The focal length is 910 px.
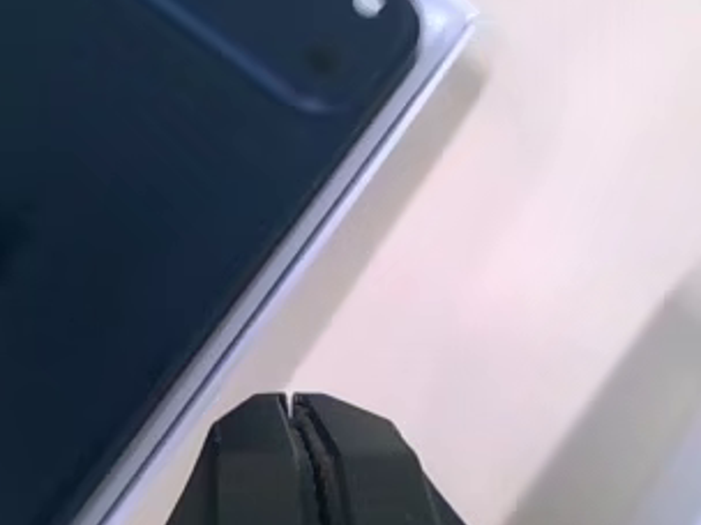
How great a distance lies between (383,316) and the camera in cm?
17.2

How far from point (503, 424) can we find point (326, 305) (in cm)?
4.1

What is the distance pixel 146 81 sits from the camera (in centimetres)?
16.8

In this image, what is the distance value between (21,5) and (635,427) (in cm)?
14.1

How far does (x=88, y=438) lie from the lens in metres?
0.135

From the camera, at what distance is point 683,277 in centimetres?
20.4

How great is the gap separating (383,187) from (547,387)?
50 millimetres

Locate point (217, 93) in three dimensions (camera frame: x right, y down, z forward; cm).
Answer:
(-2.5, -3.2, 17.4)

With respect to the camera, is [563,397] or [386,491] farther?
[563,397]

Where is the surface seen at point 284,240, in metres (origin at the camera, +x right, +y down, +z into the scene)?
(-0.012, -0.004, 0.169)

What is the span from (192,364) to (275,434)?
0.235ft

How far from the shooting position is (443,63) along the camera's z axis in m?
0.199

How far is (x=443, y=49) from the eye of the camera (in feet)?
0.656

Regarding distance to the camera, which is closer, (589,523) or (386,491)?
(386,491)

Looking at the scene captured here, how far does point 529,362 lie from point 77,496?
92 millimetres

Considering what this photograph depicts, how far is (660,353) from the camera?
194 mm

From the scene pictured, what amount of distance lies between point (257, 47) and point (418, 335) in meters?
0.063

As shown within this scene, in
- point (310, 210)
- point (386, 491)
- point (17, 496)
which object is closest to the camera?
point (386, 491)

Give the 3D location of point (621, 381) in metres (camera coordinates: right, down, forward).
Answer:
(0.053, 0.024, 0.188)

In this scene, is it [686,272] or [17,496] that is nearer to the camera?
[17,496]

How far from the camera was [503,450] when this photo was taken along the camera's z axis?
0.567ft

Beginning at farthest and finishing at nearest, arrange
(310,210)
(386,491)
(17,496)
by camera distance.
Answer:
(310,210), (17,496), (386,491)

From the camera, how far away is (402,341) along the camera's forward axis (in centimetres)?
17.2
